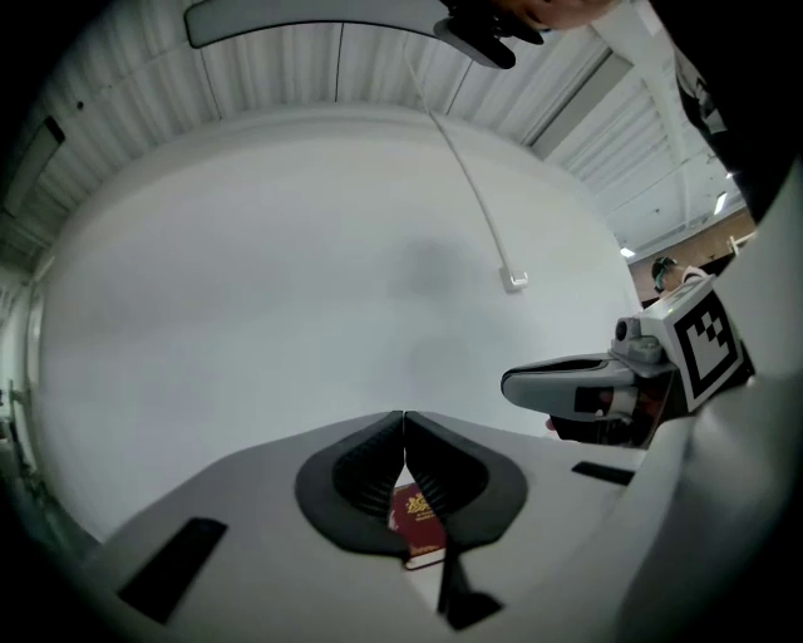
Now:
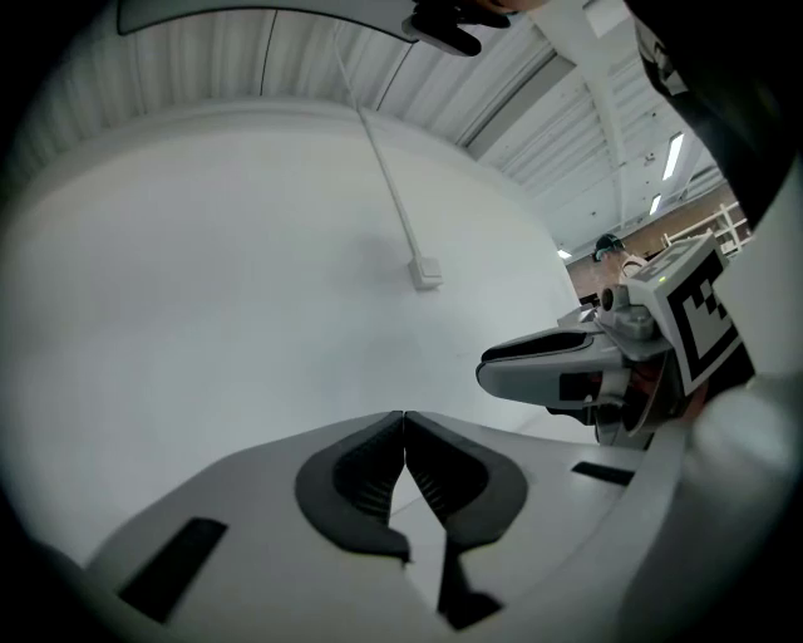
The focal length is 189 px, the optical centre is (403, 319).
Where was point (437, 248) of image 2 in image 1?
[518, 254]
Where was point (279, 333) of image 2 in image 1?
[408, 322]
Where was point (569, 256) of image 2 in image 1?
[632, 255]
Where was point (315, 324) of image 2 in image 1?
[434, 317]
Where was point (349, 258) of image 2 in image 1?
[454, 263]
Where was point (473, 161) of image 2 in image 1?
[538, 160]
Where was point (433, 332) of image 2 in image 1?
[516, 327]
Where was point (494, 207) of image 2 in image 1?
[562, 210]
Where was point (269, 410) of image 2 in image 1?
[399, 381]
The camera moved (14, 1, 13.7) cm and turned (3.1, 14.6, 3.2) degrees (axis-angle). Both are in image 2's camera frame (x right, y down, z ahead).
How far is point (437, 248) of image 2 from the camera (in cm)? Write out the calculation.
Match in image 1: (518, 254)
Lens distortion: too large to triangulate
Depth by eye ≈ 63.4 cm
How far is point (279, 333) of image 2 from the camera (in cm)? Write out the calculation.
Match in image 1: (408, 322)
Lens distortion: too large to triangulate
Depth by eye ≈ 34.3 cm
